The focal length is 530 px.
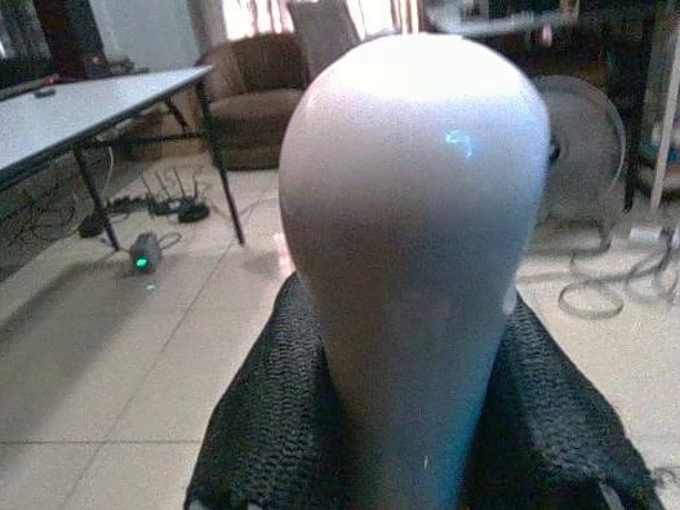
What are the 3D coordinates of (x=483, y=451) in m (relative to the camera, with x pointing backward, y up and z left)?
(-0.067, -0.025, -0.018)

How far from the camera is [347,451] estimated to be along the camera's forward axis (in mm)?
67

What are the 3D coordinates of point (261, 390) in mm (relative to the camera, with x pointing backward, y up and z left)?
(-62, -16, 9)

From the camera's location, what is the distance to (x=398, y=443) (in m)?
0.06

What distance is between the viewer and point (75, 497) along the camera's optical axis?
1.01 metres

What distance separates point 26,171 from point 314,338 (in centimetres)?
100.8

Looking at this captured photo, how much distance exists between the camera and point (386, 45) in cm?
6.3

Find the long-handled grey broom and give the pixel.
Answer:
(414, 235)

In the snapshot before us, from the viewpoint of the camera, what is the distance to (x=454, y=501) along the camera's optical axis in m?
0.07

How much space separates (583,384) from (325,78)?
4.9 cm

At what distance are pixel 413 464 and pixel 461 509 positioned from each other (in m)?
0.02

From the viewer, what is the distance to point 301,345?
6.6 centimetres

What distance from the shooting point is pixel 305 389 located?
2.42 inches

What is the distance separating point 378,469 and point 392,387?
1.5 cm

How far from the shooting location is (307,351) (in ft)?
0.21
